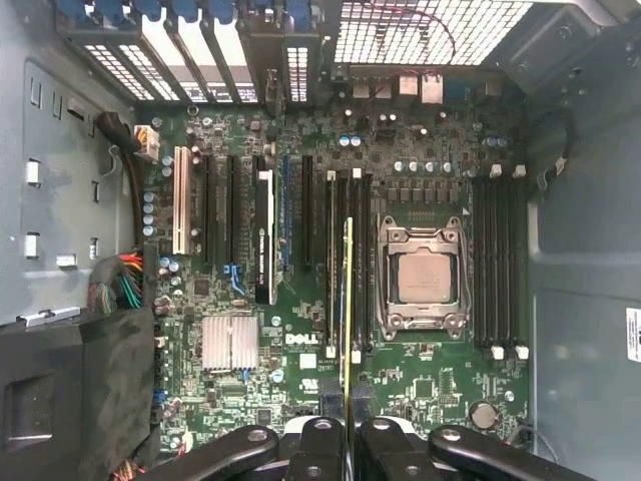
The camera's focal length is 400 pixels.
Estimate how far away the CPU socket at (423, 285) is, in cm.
32.5
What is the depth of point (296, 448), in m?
0.106
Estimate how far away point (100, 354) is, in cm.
22.6
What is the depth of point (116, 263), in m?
0.269
